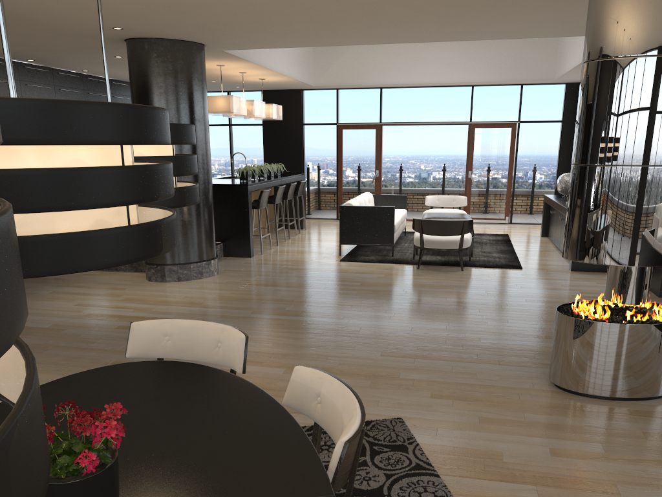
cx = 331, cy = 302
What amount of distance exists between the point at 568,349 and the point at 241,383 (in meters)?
2.51

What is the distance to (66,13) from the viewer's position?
5.05 metres

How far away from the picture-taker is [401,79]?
1108cm

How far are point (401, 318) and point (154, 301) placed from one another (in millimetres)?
2649

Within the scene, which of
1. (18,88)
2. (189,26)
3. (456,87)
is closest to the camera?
(189,26)

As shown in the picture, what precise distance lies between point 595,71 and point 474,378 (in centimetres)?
209

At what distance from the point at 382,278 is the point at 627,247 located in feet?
12.6

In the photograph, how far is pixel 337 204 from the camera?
12.6 m

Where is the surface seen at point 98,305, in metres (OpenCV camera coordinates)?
(-2.42, 0.03, 5.95)

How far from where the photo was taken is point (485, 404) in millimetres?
3663

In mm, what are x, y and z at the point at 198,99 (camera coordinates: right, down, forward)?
(-1549, -2367, 6654)

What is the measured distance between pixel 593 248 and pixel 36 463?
145 inches

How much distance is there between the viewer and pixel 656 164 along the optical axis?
3.28 meters

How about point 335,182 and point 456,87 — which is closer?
point 456,87

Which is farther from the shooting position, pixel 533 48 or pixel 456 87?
pixel 456 87

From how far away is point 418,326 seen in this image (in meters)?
5.24

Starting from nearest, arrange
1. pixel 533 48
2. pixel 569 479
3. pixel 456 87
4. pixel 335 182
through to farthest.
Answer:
pixel 569 479
pixel 533 48
pixel 456 87
pixel 335 182

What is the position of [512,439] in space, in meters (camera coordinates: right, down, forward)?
(1.03, 0.77, 3.23)

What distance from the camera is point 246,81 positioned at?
1062 centimetres

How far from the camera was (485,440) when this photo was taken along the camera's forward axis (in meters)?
3.22

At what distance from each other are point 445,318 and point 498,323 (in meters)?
0.49

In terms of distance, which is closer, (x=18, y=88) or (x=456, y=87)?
(x=18, y=88)

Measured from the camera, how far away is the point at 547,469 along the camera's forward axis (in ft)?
9.62
